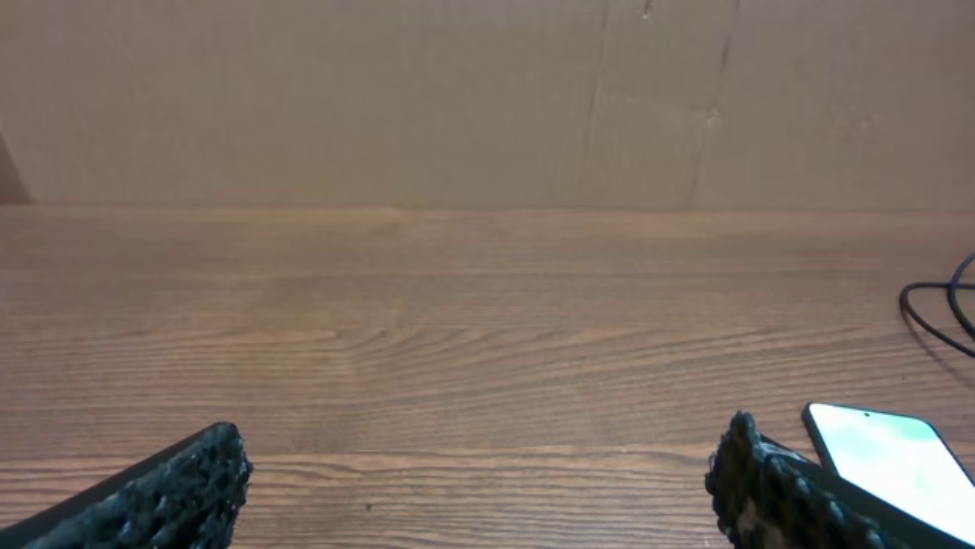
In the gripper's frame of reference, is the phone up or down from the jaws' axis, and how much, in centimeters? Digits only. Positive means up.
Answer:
-15.7
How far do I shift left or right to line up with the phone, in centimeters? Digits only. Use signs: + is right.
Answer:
24.3
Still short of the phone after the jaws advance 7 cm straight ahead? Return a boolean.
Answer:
true
